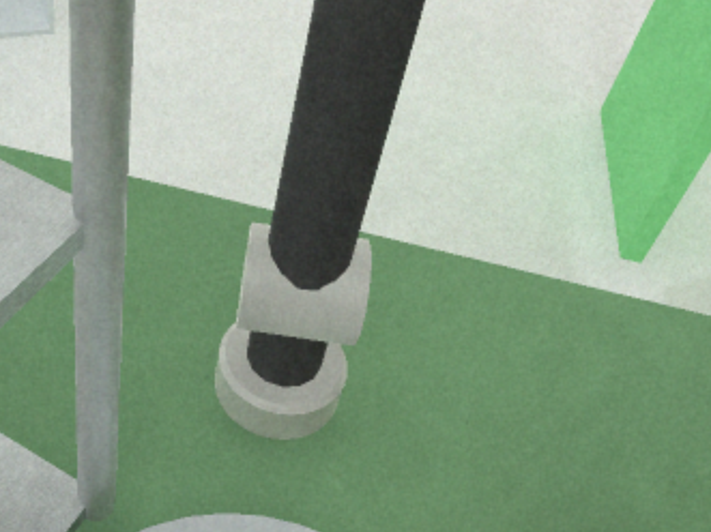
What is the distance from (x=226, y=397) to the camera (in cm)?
54.7

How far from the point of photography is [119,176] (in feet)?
1.030

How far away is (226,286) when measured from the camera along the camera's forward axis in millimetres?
633

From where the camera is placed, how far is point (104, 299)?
0.357 metres

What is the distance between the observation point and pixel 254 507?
520mm

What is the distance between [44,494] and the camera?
0.479 metres

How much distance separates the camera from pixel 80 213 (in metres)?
0.324

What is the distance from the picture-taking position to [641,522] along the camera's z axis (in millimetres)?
576
